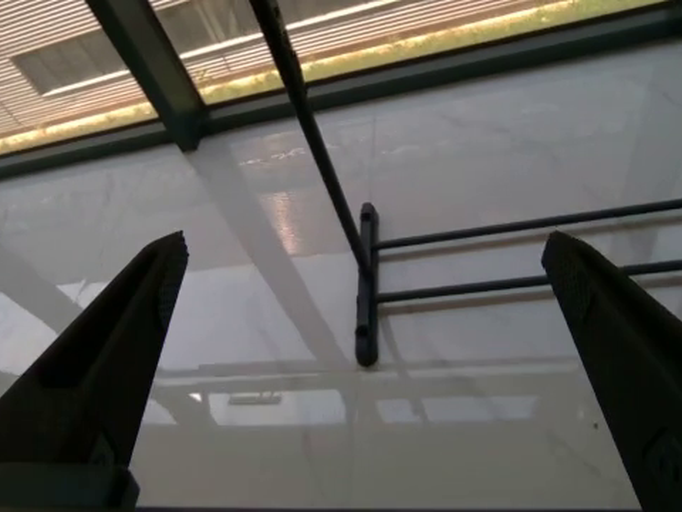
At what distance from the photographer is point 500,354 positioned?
795 millimetres

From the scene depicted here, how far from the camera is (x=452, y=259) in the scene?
0.940 meters

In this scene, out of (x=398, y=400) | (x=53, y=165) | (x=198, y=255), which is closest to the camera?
(x=398, y=400)

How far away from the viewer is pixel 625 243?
86.3 cm

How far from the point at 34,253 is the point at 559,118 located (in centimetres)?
144.7

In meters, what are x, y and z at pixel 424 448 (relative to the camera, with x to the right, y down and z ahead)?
(0.130, 0.303, 0.732)

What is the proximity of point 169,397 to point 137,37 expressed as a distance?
2.955 feet

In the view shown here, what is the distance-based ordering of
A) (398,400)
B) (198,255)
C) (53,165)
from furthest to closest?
1. (53,165)
2. (198,255)
3. (398,400)

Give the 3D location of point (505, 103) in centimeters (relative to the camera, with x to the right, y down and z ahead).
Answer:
(42.3, -39.4, 121.2)

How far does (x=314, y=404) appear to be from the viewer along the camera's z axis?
82.6 centimetres

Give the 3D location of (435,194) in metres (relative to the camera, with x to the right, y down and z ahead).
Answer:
(0.214, -0.140, 1.065)

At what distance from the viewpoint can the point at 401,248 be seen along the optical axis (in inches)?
39.15

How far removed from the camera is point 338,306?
94.4 centimetres

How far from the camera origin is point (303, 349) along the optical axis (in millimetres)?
903

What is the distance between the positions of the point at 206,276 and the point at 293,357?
0.328 m

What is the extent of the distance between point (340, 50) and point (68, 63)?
0.805 metres

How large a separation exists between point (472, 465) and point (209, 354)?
21.34 inches

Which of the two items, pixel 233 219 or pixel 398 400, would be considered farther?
pixel 233 219

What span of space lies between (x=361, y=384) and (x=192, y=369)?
0.357 metres

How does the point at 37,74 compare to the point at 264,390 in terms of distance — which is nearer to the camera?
the point at 264,390

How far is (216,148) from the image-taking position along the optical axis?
140.9 cm

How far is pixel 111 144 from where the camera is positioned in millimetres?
1455

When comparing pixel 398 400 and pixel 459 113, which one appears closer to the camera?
pixel 398 400
